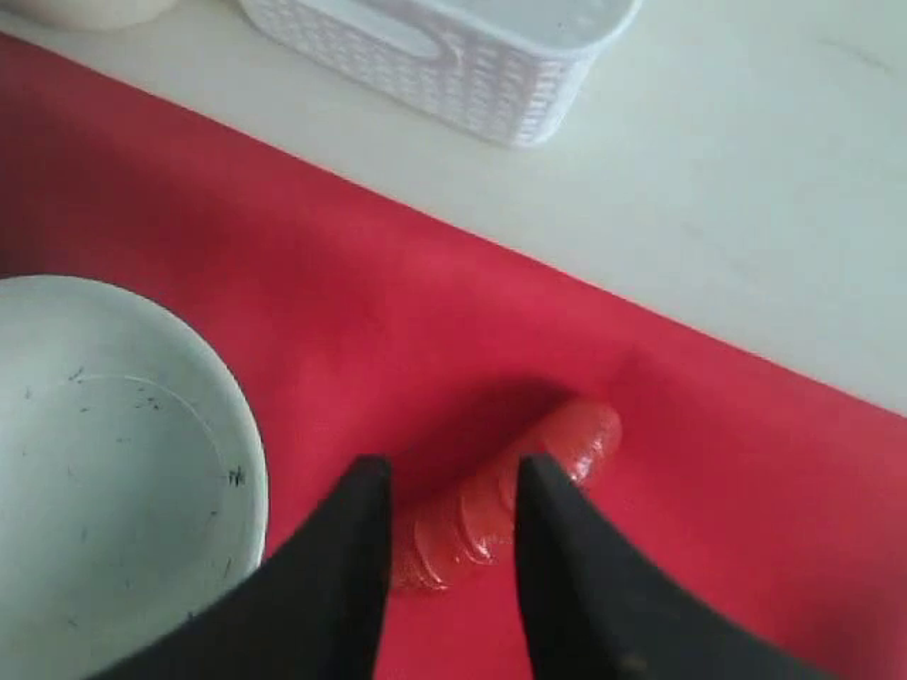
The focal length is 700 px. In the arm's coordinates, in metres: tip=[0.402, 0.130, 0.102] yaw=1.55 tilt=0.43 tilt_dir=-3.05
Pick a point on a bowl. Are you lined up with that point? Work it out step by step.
Bowl: at (101, 468)
Where the gripper would land: (465, 437)
Error right in the image: about -0.121 m
Error up in the image: about -0.013 m
Image right, in the arm's axes = (cos(yaw), sin(yaw)) = (cos(1.55), sin(1.55)) = (0.021, 1.000)
Image up, in the arm's axes = (-sin(yaw), cos(yaw)) = (-1.000, 0.021)
Move = error right * image right + error up * image up = -0.121 * (0.021, 1.000) + (-0.013) * (-1.000, 0.021) = (0.010, -0.121) m
New position = tip + move = (0.402, 0.130) + (0.010, -0.121) = (0.412, 0.009) m
Distance to move = sqrt(0.010^2 + (-0.121)^2) = 0.121 m
Lined up (within 0.02 m)? 0.121 >= 0.02, so no
